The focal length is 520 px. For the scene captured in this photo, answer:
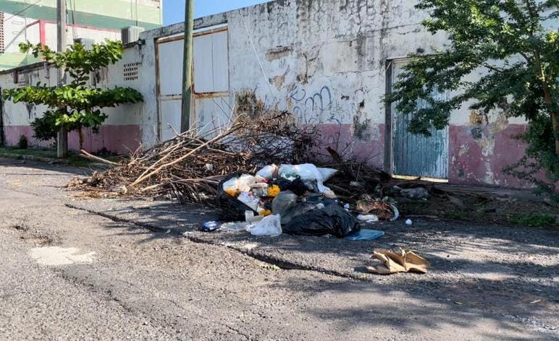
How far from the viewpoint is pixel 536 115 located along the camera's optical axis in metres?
6.98

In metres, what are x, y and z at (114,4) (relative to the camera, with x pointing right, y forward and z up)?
(-11.51, 36.41, 11.56)

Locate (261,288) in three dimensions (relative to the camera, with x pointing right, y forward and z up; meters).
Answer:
(-0.16, 4.56, -1.03)

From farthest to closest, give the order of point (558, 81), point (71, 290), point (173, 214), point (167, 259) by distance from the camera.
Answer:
point (173, 214) > point (558, 81) > point (167, 259) > point (71, 290)

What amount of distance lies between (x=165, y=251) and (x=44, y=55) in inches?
496

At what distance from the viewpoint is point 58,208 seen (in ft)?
28.6

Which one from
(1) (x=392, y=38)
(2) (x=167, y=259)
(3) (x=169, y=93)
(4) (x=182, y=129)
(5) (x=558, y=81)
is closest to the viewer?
(2) (x=167, y=259)

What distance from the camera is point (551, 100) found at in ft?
20.7

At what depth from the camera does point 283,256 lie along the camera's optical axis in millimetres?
5477

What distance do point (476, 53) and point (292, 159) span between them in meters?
4.60

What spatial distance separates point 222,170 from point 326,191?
2350 mm

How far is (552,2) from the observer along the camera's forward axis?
6.48 metres

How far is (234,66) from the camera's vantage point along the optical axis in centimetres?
1418

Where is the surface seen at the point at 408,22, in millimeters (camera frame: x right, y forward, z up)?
(2561, 10430, 2964)

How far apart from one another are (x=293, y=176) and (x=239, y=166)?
1643mm

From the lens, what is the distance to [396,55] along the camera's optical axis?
418 inches

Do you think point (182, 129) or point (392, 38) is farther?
point (182, 129)

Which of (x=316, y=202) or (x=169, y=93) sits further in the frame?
(x=169, y=93)

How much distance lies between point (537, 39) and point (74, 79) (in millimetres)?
15077

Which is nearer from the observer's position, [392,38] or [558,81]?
[558,81]

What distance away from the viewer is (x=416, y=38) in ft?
33.8

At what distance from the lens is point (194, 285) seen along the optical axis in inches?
184

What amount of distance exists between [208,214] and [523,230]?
4406mm
